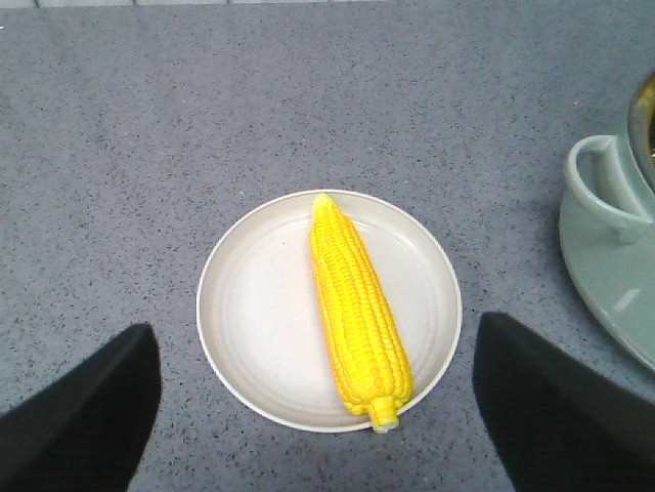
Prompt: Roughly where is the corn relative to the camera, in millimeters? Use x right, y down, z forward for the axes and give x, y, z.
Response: (34, 86, 318)

